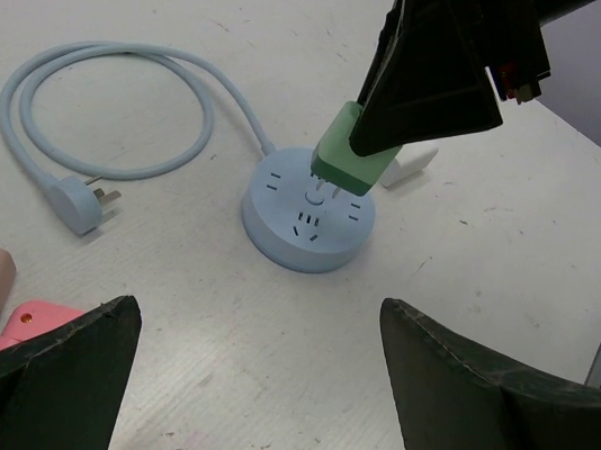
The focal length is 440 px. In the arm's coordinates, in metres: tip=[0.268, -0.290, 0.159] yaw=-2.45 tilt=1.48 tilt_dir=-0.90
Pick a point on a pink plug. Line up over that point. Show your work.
Pink plug: at (33, 318)
Going straight down, the gripper lands at: (201, 415)
Gap right in the image ≈ -0.103 m
Gap up in the image ≈ 0.041 m
Image right, in the arm's axes = (cos(yaw), sin(yaw)) = (cos(-2.45), sin(-2.45)) = (-0.770, -0.638)
Image up, in the arm's axes = (-sin(yaw), cos(yaw)) = (0.638, -0.770)
Move = gap right · image right + gap up · image up = -0.103 · (-0.770, -0.638) + 0.041 · (0.638, -0.770) = (0.105, 0.034) m
Goal = tip + move = (0.268, -0.290) + (0.105, 0.034) = (0.373, -0.256) m
Length of the move = √(0.105² + 0.034²) = 0.110 m
Lined up already (within 0.02 m)? 0.110 ≥ 0.02, so no
